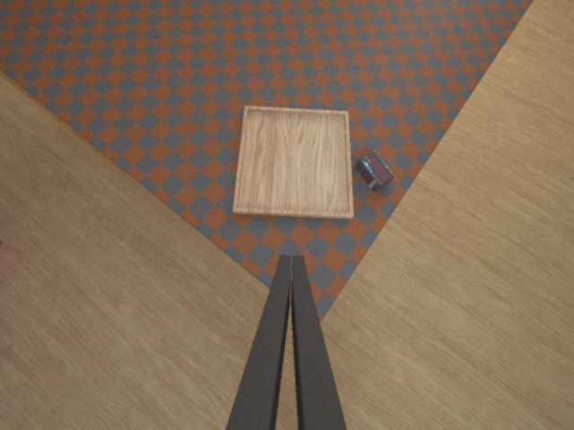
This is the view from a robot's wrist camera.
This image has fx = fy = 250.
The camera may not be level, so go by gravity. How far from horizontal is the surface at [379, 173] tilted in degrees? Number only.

0

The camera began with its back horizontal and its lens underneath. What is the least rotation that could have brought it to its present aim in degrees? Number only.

19

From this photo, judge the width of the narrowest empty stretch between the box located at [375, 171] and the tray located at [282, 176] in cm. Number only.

0.8

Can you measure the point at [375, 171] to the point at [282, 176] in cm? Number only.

15.9

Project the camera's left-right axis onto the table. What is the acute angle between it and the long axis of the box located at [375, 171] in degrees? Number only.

59

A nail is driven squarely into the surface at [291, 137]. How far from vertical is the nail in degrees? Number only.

0

